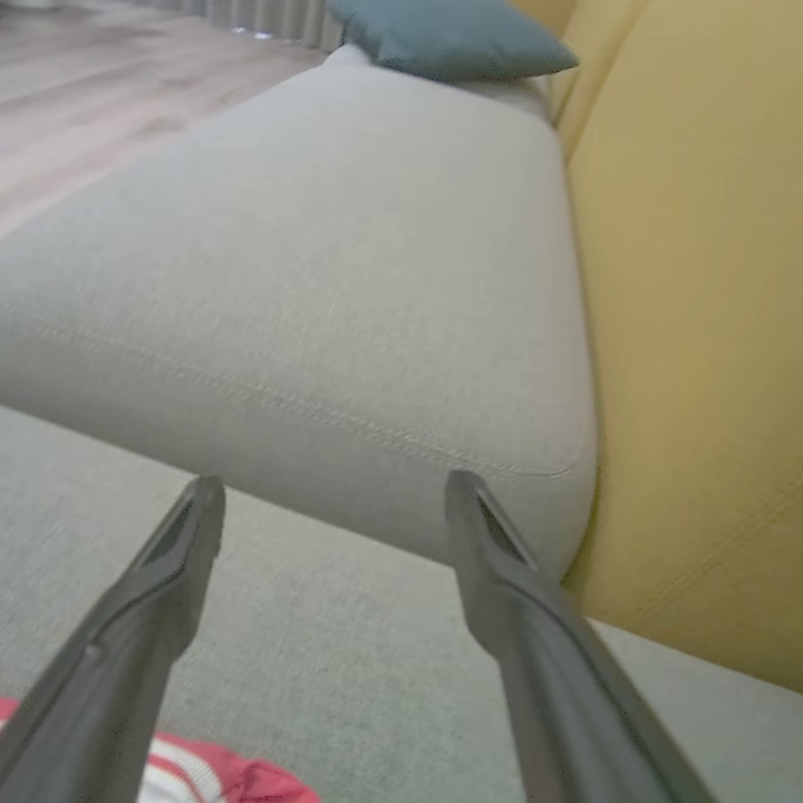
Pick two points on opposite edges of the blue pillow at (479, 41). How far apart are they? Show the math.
Actual size ≈ 47.4 cm
Edges: (348, 41), (558, 41)
Apparent size = 558 - 348 = 210 px
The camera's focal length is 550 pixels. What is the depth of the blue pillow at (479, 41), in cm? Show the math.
Depth = focal length · actual size / apparent size = 550 · 47.4 / 210 = 124.1 cm
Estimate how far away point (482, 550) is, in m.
0.085
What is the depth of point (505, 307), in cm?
50.0
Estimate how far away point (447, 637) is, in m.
0.247
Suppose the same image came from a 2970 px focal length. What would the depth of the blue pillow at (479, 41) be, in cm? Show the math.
Depth = focal length · actual size / apparent size = 2970 · 47.4 / 210 = 670.4 cm
